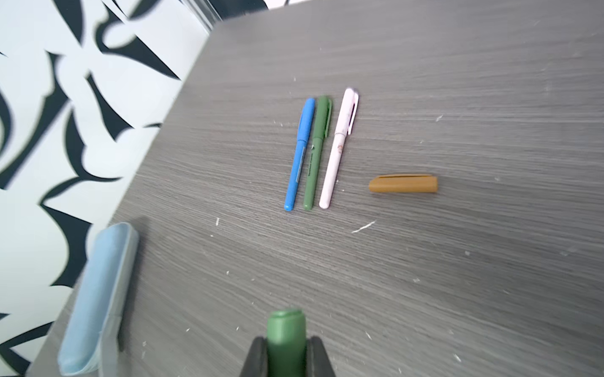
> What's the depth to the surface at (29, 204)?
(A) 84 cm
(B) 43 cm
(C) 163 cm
B
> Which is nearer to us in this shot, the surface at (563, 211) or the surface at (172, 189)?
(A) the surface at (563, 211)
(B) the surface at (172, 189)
A
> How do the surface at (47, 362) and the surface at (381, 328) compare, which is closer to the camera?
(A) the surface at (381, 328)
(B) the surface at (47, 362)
A
